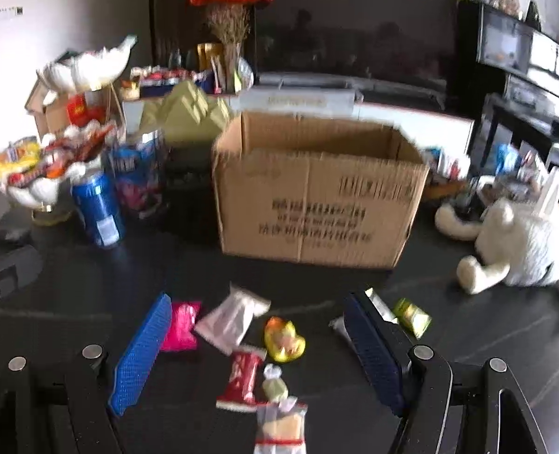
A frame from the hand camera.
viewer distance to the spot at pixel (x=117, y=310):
294 mm
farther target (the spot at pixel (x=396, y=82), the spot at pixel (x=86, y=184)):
The spot at pixel (x=396, y=82)
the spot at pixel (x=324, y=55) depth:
1392 mm
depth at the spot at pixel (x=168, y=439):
187 mm
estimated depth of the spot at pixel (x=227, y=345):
271 mm
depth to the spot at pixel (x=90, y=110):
2052 mm
